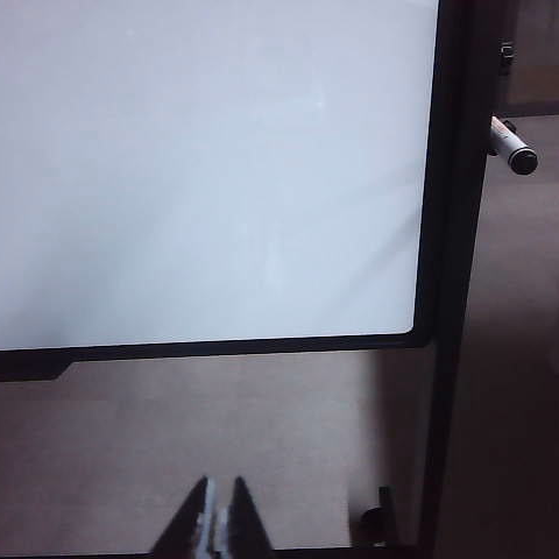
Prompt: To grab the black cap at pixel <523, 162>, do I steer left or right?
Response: right

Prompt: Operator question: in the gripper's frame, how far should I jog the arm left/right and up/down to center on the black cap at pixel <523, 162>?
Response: right 16.3 cm, down 3.2 cm

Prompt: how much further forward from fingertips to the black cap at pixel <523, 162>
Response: 26.8 cm

